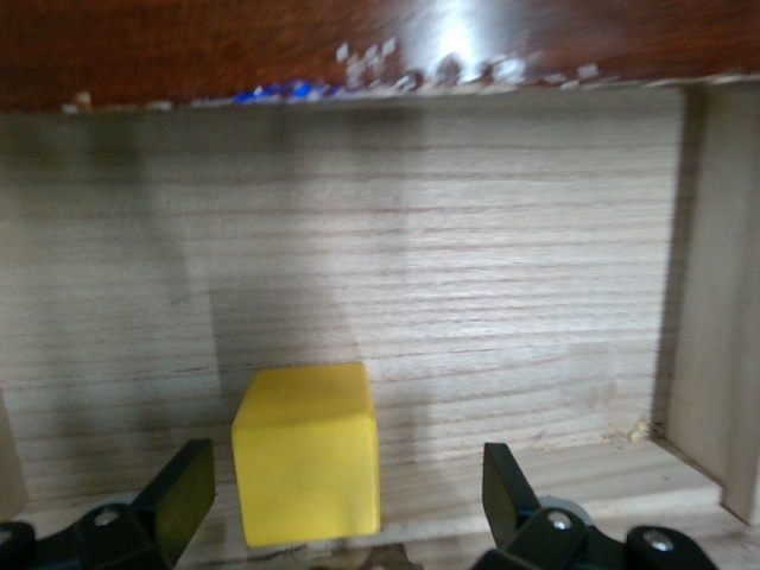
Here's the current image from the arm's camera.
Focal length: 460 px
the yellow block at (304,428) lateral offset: Left by 1.5 centimeters
